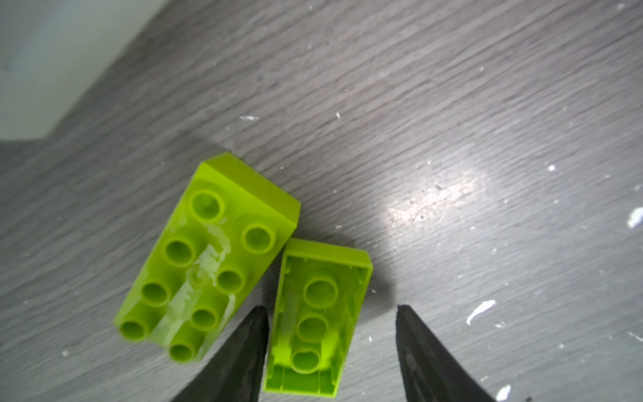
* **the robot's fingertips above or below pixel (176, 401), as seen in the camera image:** above
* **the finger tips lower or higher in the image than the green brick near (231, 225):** lower
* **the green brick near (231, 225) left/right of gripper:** left
